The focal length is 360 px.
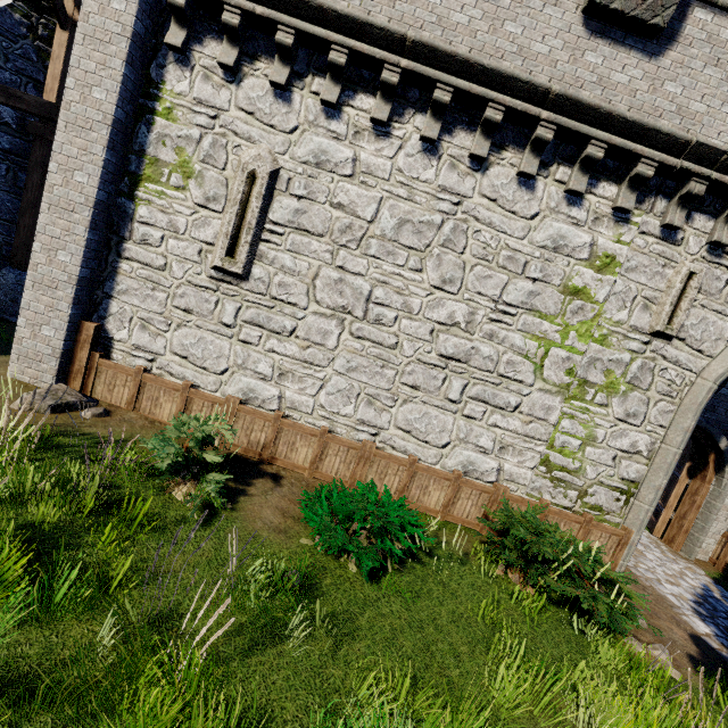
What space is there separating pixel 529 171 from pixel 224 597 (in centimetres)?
831

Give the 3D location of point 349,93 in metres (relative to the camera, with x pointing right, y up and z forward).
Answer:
(-0.27, 5.16, 6.95)

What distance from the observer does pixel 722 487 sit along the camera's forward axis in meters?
10.3

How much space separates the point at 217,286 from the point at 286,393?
2.61m

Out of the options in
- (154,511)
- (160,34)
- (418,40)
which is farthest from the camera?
(160,34)

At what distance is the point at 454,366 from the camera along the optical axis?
7648 mm

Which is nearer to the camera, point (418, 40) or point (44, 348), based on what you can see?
point (418, 40)

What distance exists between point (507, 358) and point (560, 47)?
18.3ft

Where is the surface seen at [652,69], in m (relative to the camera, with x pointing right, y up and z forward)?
(5.05, 5.15, 6.38)

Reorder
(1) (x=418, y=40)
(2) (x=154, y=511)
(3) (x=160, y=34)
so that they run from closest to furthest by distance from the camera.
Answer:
1. (2) (x=154, y=511)
2. (1) (x=418, y=40)
3. (3) (x=160, y=34)

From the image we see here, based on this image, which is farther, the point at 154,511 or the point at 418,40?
the point at 418,40

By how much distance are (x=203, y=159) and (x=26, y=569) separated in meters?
7.01

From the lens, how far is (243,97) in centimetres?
698

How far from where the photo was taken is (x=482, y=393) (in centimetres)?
772

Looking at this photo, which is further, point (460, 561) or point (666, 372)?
point (666, 372)

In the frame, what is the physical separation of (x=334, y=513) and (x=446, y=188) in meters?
6.48

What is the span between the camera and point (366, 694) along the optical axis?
369 centimetres

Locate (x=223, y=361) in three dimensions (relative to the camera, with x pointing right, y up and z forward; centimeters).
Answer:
(-297, 6, 770)

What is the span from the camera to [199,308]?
7.55m

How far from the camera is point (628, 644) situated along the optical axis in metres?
5.41

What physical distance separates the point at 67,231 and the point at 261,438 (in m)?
5.40

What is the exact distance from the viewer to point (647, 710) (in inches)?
177

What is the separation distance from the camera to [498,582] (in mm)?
6406
